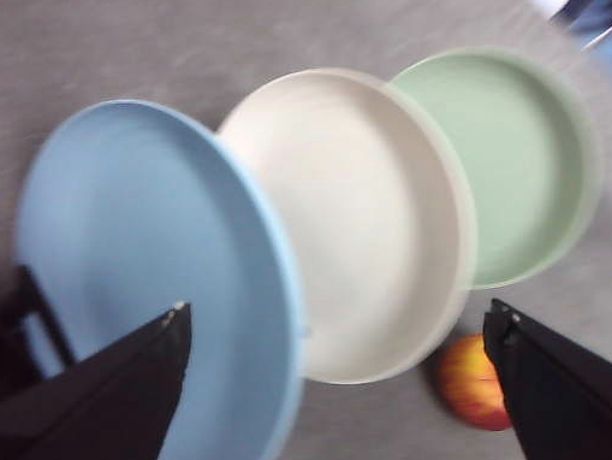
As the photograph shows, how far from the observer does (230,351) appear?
27.0 centimetres

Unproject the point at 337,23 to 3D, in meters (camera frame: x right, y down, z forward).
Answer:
(0.038, -0.249, 0.651)

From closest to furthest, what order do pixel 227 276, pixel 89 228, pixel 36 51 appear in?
pixel 227 276, pixel 89 228, pixel 36 51

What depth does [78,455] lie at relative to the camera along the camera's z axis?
8.8cm

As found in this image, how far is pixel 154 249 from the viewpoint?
30.0 cm

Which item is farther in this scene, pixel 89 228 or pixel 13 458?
pixel 89 228

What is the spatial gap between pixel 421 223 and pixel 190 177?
13.5 centimetres

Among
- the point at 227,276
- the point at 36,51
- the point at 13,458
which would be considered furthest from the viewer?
the point at 36,51

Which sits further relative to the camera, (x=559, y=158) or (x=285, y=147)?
(x=559, y=158)

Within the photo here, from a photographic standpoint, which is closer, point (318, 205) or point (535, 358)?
point (535, 358)

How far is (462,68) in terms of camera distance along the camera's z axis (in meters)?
0.441

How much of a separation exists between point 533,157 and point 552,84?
0.058m

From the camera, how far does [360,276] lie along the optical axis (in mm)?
350

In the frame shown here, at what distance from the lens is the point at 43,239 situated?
0.330 metres

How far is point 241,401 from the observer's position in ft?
0.852

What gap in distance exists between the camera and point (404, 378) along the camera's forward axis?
43.6 centimetres

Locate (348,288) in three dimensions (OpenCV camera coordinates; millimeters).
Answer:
(27, 38, 354)

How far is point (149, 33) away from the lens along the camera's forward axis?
525 millimetres

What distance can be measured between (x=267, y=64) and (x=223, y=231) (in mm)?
340

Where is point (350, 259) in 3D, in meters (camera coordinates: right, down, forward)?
(0.029, 0.019, 0.354)

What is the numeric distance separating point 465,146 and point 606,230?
303 mm

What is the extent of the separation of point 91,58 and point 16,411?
1.500ft

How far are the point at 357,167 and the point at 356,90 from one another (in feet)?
0.160
